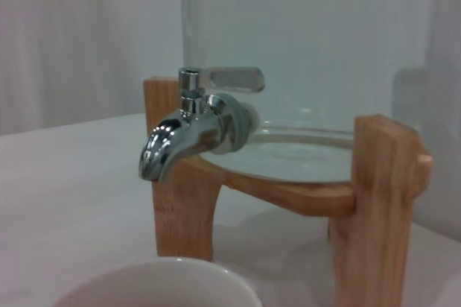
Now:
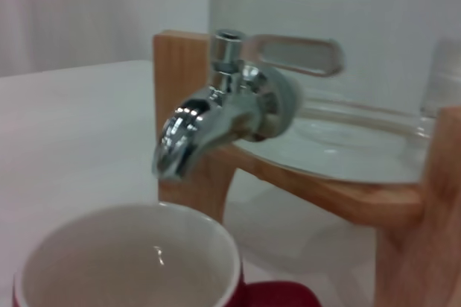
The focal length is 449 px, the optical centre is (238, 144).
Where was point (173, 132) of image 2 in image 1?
[152, 145]
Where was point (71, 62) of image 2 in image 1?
[84, 120]
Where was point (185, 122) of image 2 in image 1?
[161, 137]
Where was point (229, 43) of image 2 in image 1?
[190, 76]
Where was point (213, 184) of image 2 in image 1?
[199, 203]
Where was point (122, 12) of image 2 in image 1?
[129, 71]
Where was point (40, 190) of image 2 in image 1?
[53, 224]
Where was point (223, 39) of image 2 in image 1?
[186, 73]
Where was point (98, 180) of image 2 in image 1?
[105, 214]
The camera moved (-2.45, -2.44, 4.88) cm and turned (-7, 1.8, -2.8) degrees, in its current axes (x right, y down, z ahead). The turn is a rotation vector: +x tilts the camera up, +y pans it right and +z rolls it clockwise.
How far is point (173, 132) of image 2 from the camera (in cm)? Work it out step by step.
In image 1: (152, 145)
Lens distortion: small
Corrected for the turn = (152, 145) rotated by (7, -1.8, 2.8) degrees = (138, 85)
Disparity in y = 85 - 132 = -47 px
Pixels from centre = 85 - 144 = -59 px
Depth = (focal length × move down - pixels from centre × move ahead) / disparity = (449 × (-2.44) - (-59) × 4.88) / (-47) = (-1095.56 - (-287.92)) / (-47) = -807.64 / (-47) = 17.2 cm
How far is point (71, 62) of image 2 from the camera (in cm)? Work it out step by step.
In image 1: (84, 120)
Lens distortion: small
Corrected for the turn = (84, 120) rotated by (7, -1.8, 2.8) degrees = (68, 56)
Disparity in y = 56 - 62 = -6 px, too small to triangulate
Depth by eye ≈ 91.2 cm
